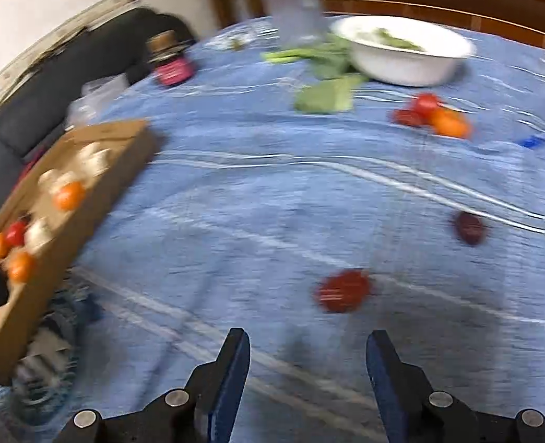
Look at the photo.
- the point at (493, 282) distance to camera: 15 centimeters
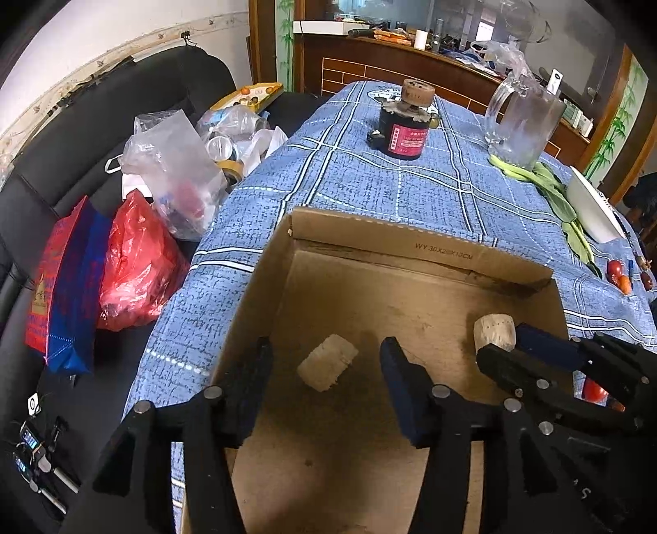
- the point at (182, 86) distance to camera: 61 centimeters
